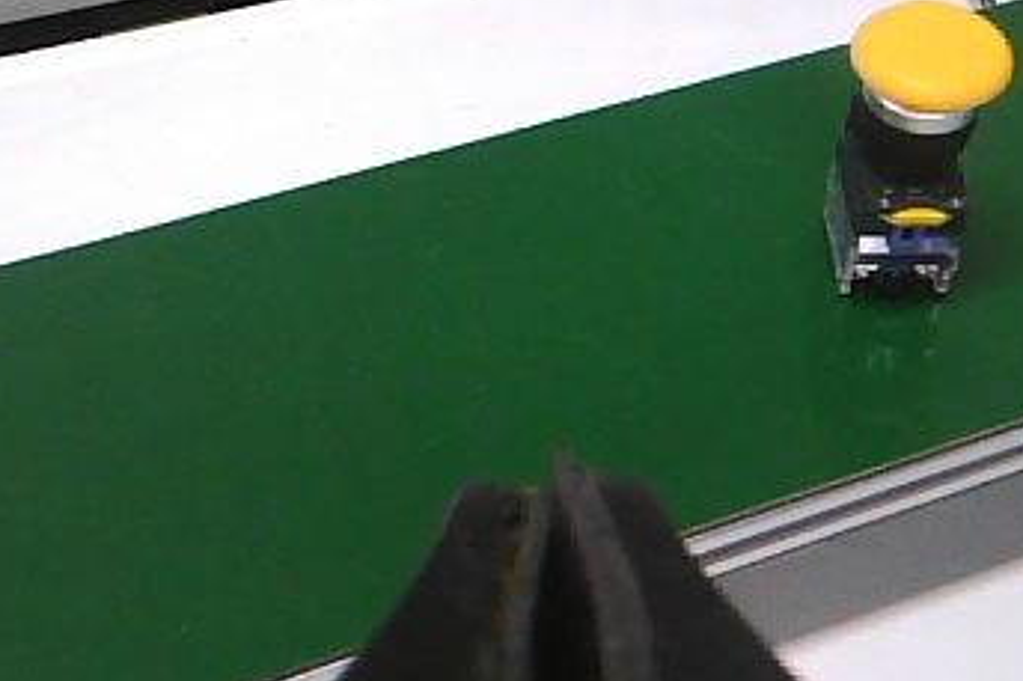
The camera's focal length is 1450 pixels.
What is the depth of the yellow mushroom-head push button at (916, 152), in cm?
38.1
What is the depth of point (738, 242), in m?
0.407
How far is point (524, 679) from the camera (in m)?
0.088
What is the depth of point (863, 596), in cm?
39.8
